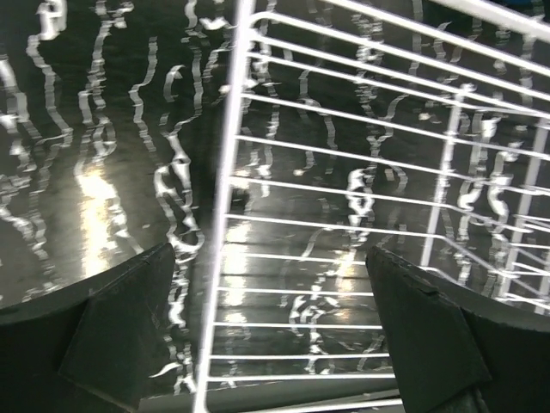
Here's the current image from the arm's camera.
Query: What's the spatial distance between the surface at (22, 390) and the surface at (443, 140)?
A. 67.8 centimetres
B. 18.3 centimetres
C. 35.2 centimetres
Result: C
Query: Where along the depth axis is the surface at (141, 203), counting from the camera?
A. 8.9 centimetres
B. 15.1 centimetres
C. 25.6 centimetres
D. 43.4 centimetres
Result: C
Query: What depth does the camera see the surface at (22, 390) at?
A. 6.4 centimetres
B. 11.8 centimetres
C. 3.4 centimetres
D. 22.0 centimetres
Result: A
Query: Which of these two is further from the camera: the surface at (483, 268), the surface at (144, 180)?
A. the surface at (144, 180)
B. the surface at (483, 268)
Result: B
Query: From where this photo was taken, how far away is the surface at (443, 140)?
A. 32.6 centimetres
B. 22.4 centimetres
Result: A
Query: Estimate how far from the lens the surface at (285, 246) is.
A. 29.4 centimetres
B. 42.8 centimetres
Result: A
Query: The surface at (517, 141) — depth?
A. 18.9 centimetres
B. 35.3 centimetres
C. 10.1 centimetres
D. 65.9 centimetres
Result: B
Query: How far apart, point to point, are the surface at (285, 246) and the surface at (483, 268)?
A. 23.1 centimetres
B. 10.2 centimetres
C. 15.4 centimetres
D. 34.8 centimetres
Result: A
